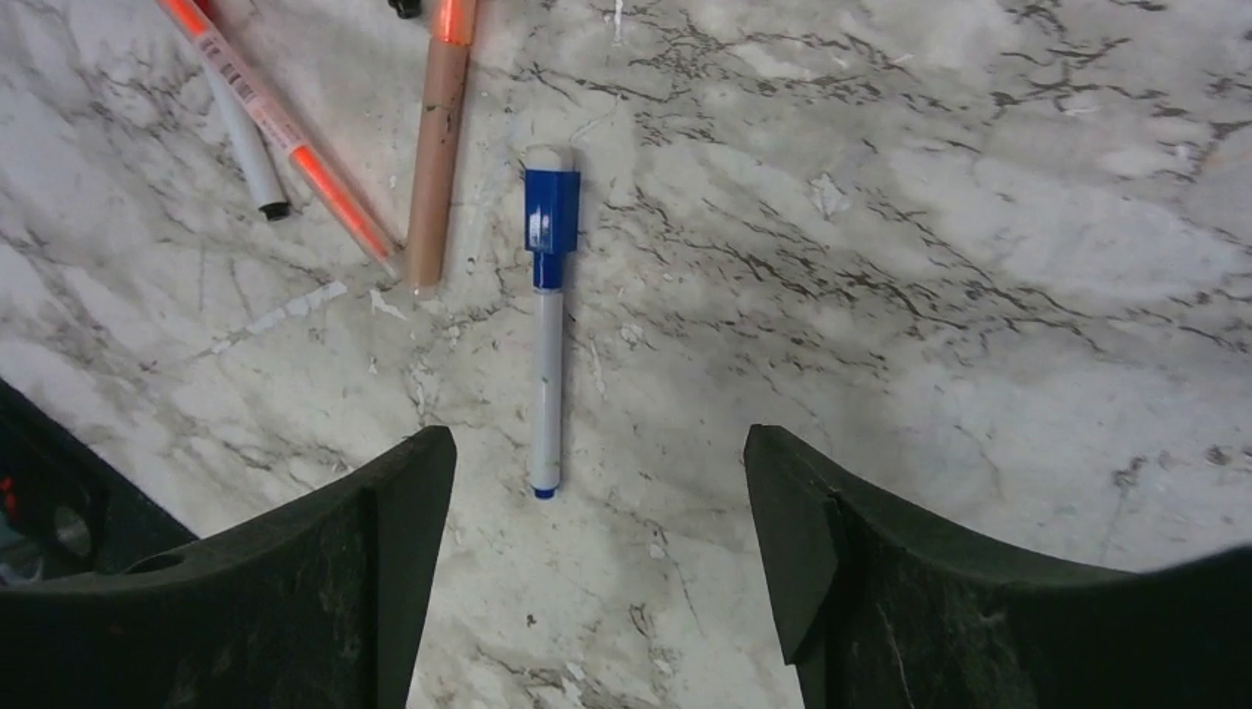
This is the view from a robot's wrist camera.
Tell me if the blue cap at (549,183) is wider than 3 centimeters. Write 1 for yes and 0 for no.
0

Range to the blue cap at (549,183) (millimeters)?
Estimated at 181 millimeters.

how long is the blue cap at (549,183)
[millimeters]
I'd say 42 millimeters.

